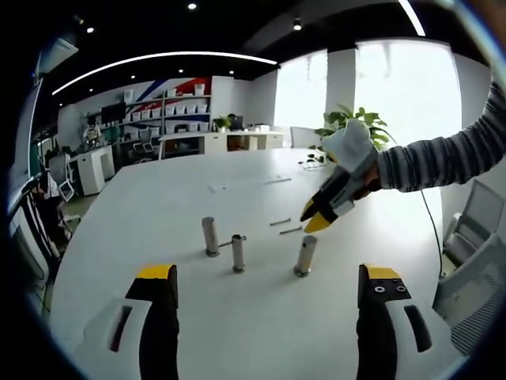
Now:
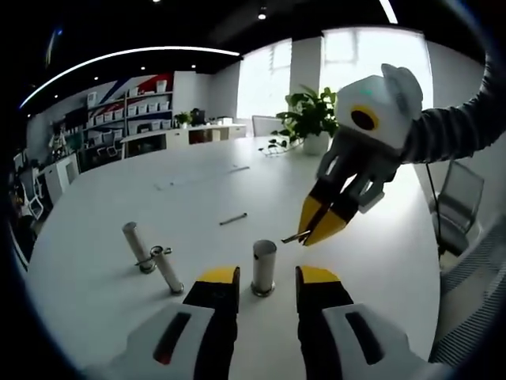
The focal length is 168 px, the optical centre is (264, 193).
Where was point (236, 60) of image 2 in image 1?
[274, 68]
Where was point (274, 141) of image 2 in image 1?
[312, 156]
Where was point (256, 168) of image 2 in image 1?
[297, 180]
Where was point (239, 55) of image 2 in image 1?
[277, 63]
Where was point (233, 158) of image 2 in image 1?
[276, 169]
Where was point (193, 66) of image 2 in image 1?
[231, 72]
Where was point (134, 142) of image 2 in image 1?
[172, 141]
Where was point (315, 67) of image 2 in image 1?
[350, 79]
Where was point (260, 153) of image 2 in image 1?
[299, 166]
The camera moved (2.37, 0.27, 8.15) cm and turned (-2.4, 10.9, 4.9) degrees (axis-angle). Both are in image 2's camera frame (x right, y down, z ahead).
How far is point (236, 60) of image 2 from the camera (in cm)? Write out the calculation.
In image 1: (274, 68)
Lens distortion: too large to triangulate
Estimated depth: about 365.3 cm
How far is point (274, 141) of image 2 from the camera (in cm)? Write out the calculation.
In image 1: (312, 156)
Lens distortion: small
With the camera's turn undone = (312, 156) rotated by (2.4, -10.9, -4.9) degrees = (276, 147)
Parallax in y = 147 - 141 = 6 px, too small to triangulate
Estimated depth: about 71.8 cm
